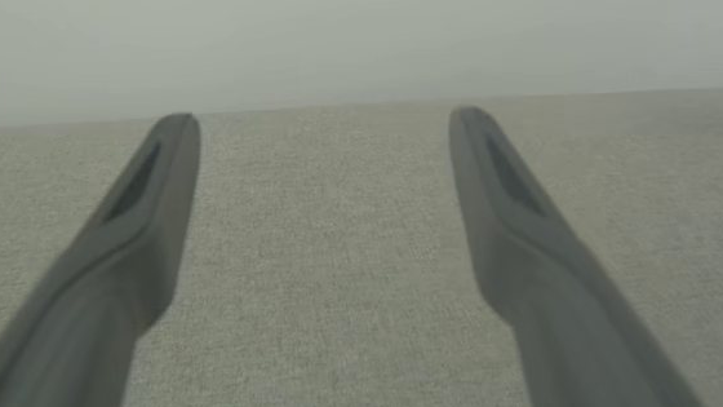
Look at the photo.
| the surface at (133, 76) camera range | 622 millimeters |
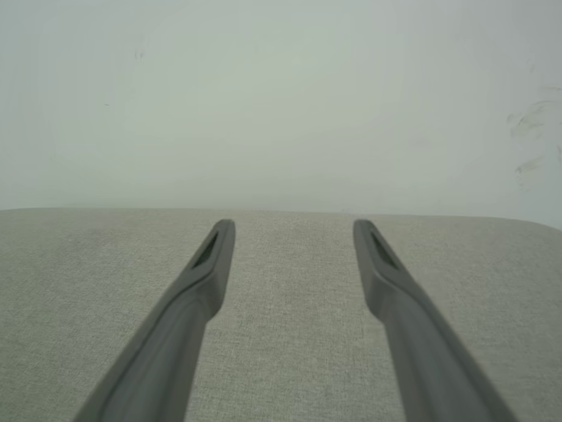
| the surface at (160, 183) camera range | 717 millimeters |
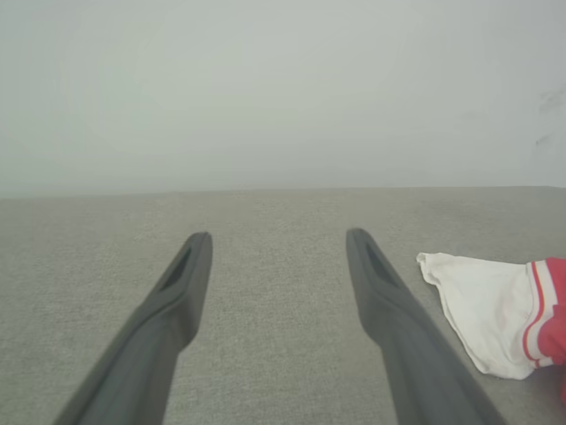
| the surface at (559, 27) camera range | 590 millimeters |
